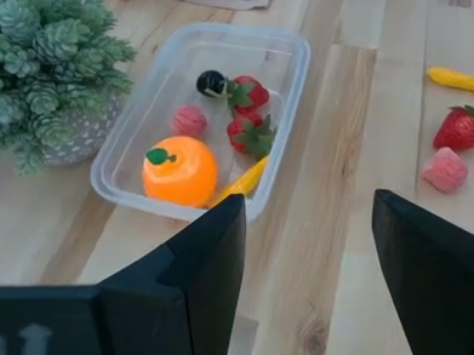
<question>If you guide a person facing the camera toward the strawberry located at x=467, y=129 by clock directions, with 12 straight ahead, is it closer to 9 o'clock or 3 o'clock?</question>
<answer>9 o'clock</answer>
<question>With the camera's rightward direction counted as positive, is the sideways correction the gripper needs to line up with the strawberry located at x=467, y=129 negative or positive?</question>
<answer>Positive</answer>
